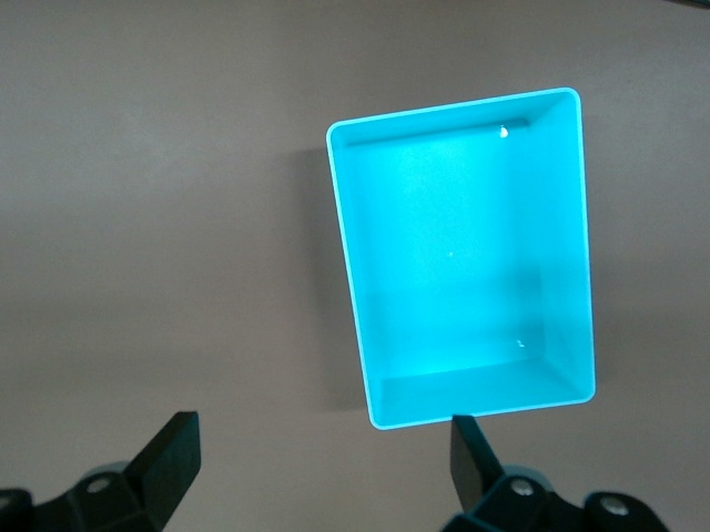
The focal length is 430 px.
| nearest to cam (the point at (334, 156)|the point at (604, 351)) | The point at (334, 156). |
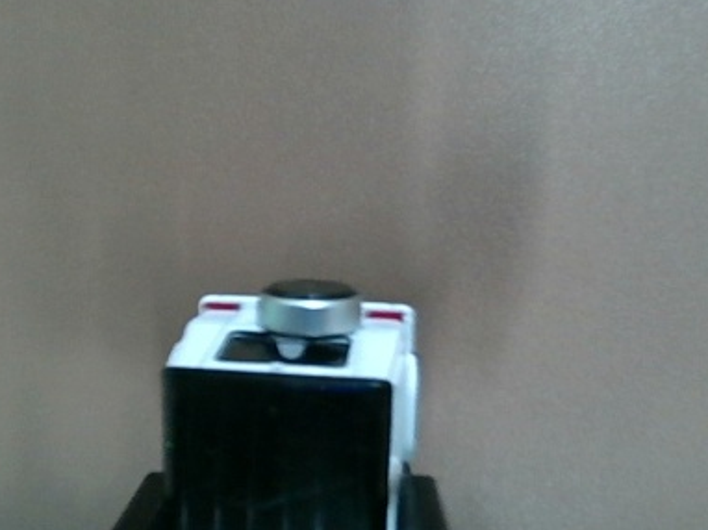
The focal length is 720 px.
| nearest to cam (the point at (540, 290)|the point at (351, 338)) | The point at (351, 338). |
